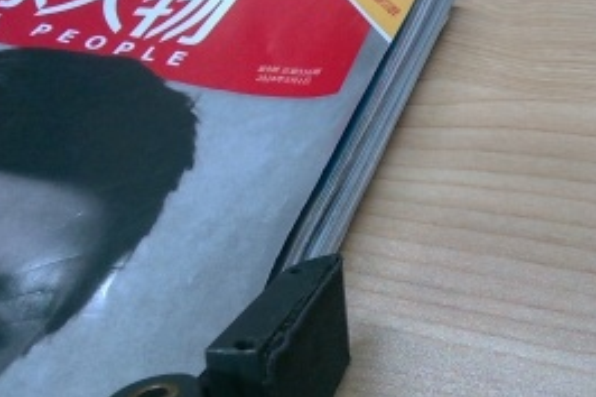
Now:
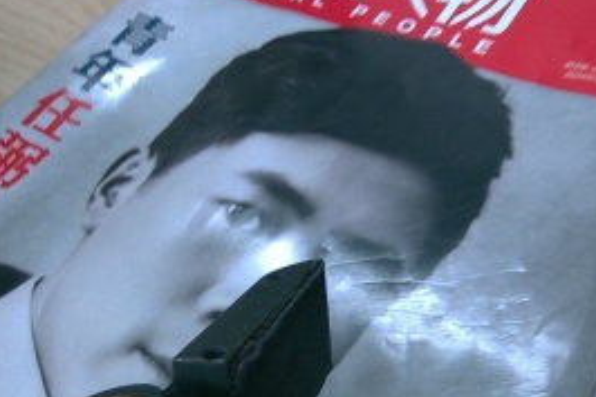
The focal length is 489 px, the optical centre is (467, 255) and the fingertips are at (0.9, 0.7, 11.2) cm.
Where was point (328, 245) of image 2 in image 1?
out of view
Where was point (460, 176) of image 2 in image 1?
[134, 193]
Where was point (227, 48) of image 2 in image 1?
out of view
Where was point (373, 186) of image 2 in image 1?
[31, 216]
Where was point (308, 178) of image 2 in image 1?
out of view
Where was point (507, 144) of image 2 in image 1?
[189, 155]
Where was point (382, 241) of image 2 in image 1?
[32, 276]
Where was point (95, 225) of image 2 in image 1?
out of view
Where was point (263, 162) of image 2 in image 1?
out of view
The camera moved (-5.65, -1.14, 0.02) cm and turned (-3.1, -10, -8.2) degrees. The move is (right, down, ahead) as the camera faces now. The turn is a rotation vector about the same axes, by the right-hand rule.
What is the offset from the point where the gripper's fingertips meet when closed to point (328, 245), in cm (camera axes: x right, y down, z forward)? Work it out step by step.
Same point in image 1: out of view, so can't triangulate
Estimated depth ≈ 12.4 cm
Right of the camera = (x − centre x) × depth ÷ focal length = (328 − 467) × 12.4 ÷ 489 = -3.5 cm
Down from the camera = (y − centre y) × depth ÷ focal length = (245 − 255) × 12.4 ÷ 489 = -0.3 cm
From the fingertips = (right, down, depth) − fingertips = (-3.5, -0.3, 12.4) − (0.9, 0.7, 11.2) = (-4.4, -1.0, 1.2) cm
Between the fingers? maybe
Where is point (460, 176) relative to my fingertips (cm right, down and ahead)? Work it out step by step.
Same point in image 1: (134, 193)
Lens distortion: small
Without the rotation = (134, 193) rotated by (3.1, 10, 8.2) degrees = (256, 136)
Shift in x = 256 − 460 = -204 px
Pixels from centre = 256 − 467 = -211 px
Depth = (focal length × move right − pixels from centre × move ahead) ÷ shift = (489 × (-5.65) − (-211) × 0.02) ÷ (-204) = (-2762.85 − (-4.22)) ÷ (-204) = -2758.63 ÷ (-204) = 13.5 cm
Right of the camera = (x − centre x) × depth ÷ focal length = (460 − 467) × 13.5 ÷ 489 = -0.2 cm
Down from the camera = (y − centre y) × depth ÷ focal length = (176 − 255) × 13.5 ÷ 489 = -2.2 cm
From the fingertips = (right, down, depth) − fingertips = (-0.2, -2.2, 13.5) − (0.9, 0.7, 11.2) = (-1.1, -2.9, 2.3) cm
Between the fingers? no
